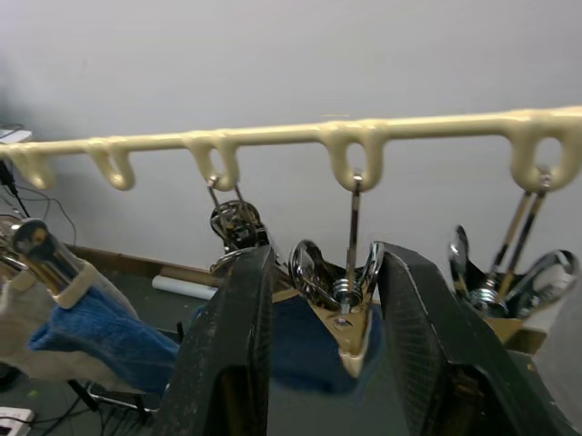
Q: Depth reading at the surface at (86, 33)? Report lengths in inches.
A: 31.0 in
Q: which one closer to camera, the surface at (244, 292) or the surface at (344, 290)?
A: the surface at (244, 292)
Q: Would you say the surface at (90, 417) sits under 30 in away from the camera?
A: no
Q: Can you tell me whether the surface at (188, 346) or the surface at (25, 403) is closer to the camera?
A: the surface at (188, 346)
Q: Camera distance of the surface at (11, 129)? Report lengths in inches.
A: 38.9 in
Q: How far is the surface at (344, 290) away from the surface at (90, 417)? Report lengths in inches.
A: 42.4 in
